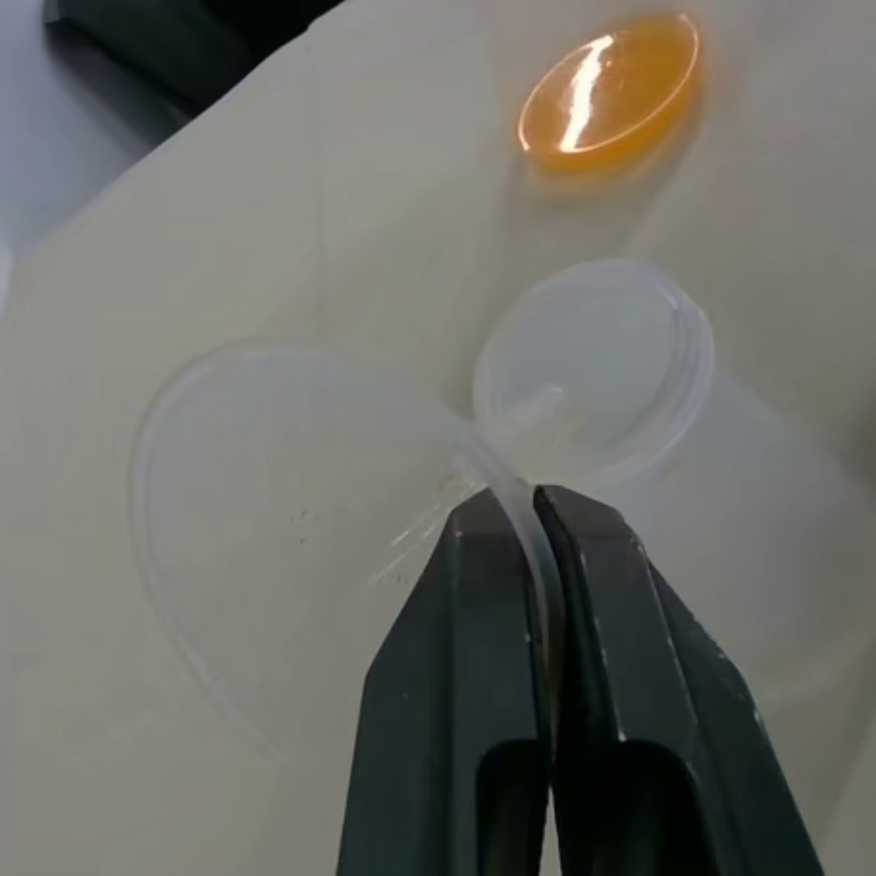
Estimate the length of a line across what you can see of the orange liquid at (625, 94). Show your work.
Physical size ~ 8.1 cm
Opposite edges: (524, 153), (701, 51)
Size in pixels = sqrt((701 - 524)**2 + (153 - 51)**2) = 204 px
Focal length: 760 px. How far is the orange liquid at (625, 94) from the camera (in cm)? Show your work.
Depth = focal length * physical size / size in pixels = 760 * 8.1 / 204 = 30.2 cm
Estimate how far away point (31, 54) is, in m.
0.830
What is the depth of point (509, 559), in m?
0.073
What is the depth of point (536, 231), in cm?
30.8
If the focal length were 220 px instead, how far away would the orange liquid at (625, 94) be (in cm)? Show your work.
Depth = focal length * physical size / size in pixels = 220 * 8.1 / 204 = 8.7 cm
